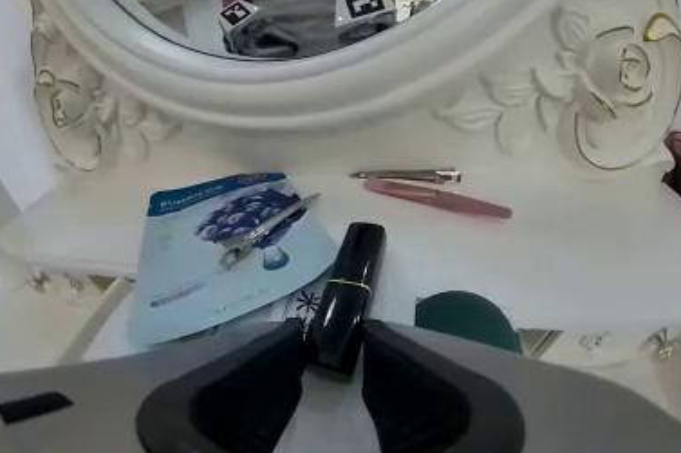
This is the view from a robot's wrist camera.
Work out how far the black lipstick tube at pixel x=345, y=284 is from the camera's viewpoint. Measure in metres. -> The black lipstick tube at pixel x=345, y=284 sits about 0.121m away.
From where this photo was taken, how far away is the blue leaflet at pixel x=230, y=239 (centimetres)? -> Roughly 16.1cm.
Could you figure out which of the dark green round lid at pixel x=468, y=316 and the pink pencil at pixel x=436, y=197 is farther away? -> My answer is the pink pencil.
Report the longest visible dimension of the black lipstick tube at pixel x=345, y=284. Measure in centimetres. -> 7.5cm end to end.
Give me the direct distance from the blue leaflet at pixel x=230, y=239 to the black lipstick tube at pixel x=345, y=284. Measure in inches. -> Estimated: 3.2in.
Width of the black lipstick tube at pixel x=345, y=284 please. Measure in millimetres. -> Something like 23mm.
